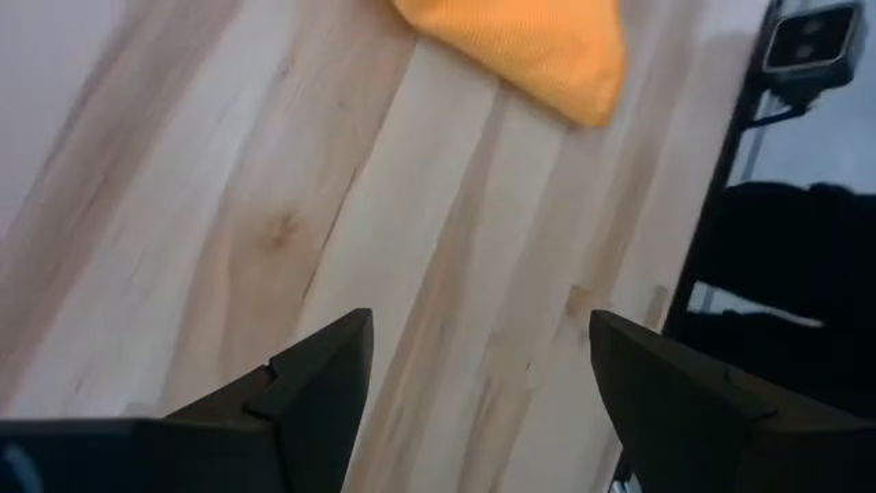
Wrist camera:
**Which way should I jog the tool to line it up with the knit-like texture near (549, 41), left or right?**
right

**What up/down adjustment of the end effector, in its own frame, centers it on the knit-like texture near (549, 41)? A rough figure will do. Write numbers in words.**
seventy-six millimetres up

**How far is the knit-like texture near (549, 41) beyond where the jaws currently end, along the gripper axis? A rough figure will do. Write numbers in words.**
one hundred twenty-three millimetres

